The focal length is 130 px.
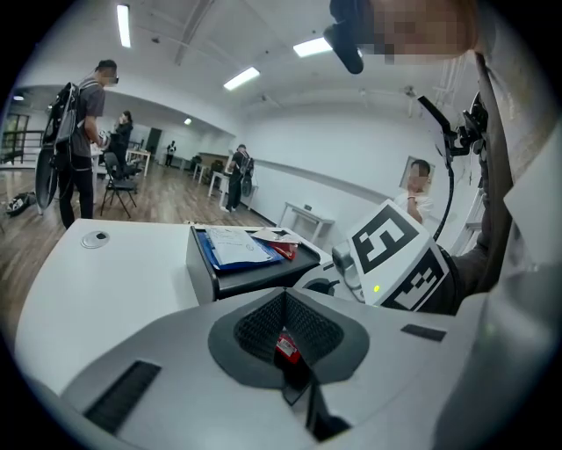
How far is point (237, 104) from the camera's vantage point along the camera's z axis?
3199mm

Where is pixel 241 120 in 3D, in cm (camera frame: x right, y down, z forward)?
(-131.7, -333.7, 360.3)

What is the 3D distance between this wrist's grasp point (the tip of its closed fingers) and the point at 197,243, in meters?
0.139

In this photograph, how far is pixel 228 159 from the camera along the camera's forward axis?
13.166 feet

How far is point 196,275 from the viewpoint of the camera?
0.163 meters

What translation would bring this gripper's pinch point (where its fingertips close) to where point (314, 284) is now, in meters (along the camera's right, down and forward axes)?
(0.033, 0.024, 0.047)

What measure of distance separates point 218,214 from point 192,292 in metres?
2.674

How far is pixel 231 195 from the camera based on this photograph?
294.0 cm

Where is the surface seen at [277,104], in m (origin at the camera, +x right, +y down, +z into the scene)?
(-0.133, -2.992, 2.675)

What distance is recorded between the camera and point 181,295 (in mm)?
156

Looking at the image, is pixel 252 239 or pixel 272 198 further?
pixel 272 198

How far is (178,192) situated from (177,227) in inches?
137.31

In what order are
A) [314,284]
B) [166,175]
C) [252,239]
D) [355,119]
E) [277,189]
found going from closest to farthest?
[314,284], [252,239], [355,119], [277,189], [166,175]

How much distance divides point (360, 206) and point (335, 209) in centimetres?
44.5

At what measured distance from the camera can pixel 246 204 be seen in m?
3.693

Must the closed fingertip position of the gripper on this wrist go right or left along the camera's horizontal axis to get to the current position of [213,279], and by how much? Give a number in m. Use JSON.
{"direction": "left", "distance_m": 0.079}

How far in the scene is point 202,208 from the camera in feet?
8.129

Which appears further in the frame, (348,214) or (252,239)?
(348,214)

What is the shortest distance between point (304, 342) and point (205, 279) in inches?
4.75

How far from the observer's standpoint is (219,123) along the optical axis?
10.565 feet

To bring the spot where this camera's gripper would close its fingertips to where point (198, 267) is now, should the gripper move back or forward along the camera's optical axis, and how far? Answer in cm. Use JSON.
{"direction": "forward", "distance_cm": 4.6}

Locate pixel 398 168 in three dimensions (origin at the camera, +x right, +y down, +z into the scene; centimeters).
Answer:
(179.1, -84.7, 157.9)

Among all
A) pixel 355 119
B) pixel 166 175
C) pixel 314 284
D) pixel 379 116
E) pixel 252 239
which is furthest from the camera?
pixel 166 175

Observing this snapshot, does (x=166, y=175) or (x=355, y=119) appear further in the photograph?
(x=166, y=175)

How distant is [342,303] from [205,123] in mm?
4906

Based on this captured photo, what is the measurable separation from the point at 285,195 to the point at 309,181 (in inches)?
24.80

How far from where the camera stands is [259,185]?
3.438m
